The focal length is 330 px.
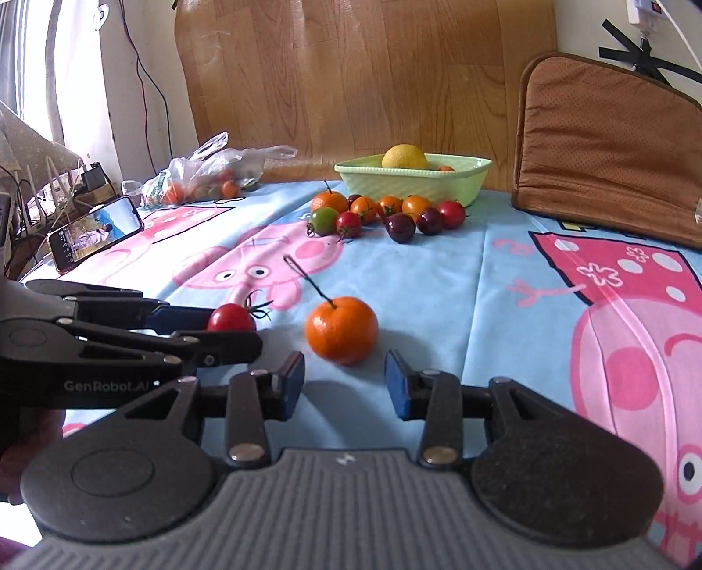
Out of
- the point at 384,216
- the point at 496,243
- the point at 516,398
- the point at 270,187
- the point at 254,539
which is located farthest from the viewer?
the point at 270,187

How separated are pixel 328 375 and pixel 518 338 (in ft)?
0.361

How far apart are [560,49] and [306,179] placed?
506 millimetres

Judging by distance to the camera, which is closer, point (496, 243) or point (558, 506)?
point (558, 506)

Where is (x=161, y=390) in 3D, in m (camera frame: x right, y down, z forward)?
(-0.050, 0.030, 0.077)

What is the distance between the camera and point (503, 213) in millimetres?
347

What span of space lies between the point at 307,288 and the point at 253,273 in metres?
0.059

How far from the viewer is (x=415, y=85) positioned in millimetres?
446

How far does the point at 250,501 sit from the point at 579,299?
233mm

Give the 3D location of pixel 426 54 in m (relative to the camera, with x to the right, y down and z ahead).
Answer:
(0.127, -0.349, 0.402)

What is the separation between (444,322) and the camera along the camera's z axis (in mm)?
191

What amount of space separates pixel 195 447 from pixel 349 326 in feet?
0.317

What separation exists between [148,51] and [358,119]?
2.078 ft

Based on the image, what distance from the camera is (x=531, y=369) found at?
14.8 centimetres

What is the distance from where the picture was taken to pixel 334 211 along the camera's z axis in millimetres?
324

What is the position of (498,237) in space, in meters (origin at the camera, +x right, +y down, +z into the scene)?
(0.147, -0.042, 0.285)

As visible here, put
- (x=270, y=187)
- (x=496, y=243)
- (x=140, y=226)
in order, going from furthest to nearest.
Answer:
(x=270, y=187), (x=140, y=226), (x=496, y=243)

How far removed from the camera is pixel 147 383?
4.03 inches

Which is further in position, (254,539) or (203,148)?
(203,148)

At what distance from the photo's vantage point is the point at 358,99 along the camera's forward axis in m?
0.499

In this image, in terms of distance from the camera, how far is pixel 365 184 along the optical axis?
373 mm

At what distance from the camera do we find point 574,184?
15.54 inches

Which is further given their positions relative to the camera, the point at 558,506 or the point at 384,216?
the point at 384,216
